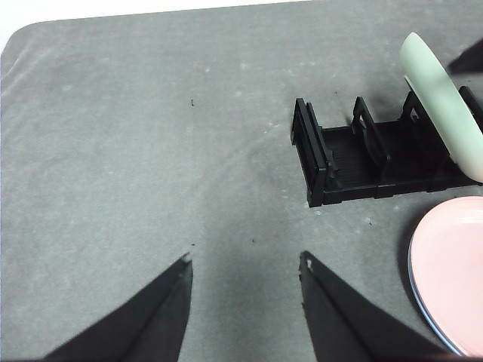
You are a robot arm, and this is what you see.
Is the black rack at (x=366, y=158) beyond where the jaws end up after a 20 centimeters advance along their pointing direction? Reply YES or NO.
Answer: YES
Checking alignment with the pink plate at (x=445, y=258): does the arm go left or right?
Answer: Right
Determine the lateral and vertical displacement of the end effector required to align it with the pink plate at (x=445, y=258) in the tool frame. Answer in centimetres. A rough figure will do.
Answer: Right by 22 centimeters, down by 15 centimeters
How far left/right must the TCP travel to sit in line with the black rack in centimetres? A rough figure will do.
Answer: Right by 16 centimeters
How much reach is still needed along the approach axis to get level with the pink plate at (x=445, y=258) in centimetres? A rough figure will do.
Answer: 23 centimeters
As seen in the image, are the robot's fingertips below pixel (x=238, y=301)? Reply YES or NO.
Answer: NO
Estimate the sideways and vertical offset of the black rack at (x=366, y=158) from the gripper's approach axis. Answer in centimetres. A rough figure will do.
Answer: Right by 16 centimeters, down by 6 centimeters
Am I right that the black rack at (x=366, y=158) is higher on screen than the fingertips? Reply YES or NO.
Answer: YES
